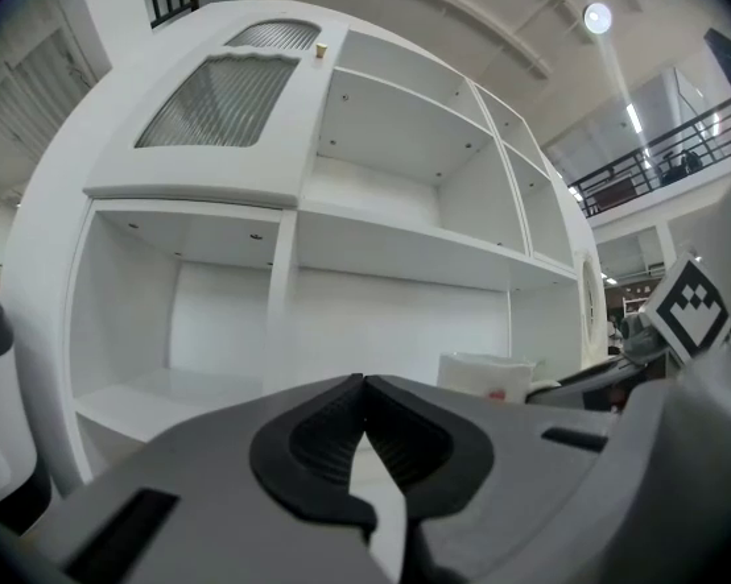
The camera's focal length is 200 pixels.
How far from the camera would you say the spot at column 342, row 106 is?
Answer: 32.1cm
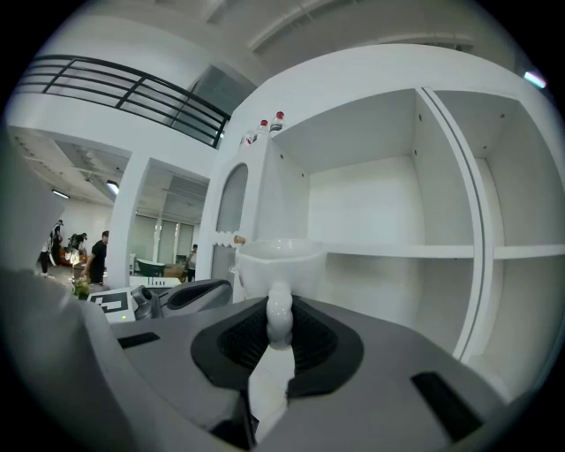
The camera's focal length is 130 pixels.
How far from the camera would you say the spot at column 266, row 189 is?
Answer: 35.0cm
